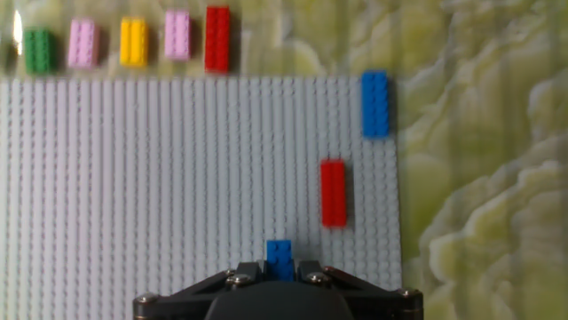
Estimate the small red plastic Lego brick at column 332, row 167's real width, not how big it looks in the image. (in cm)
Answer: 1.6 centimetres, roughly.
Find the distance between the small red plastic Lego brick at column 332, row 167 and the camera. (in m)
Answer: Somewhere near 0.276 metres.
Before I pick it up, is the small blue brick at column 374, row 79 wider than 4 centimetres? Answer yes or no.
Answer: no
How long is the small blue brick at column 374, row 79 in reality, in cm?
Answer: Best guess, 4.7 centimetres.
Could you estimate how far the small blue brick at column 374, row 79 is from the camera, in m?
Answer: Approximately 0.281 metres.
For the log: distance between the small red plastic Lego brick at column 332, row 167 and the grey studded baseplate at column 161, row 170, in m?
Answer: I'd say 0.120 metres.
